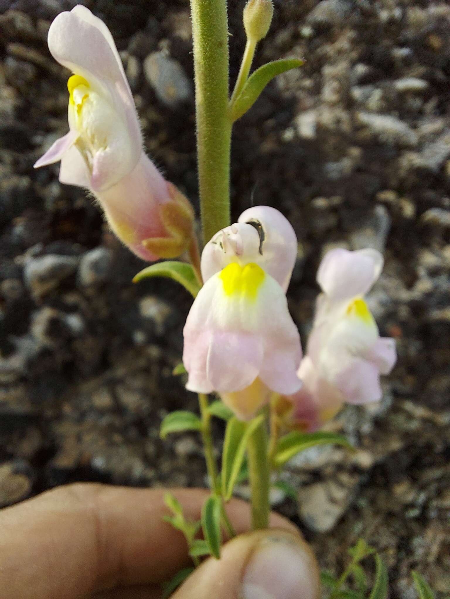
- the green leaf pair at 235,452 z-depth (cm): 9
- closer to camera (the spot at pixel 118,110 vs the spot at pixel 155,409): spot at pixel 118,110
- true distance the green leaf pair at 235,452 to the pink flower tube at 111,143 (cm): 5
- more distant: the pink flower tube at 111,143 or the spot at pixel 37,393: spot at pixel 37,393
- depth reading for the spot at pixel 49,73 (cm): 9
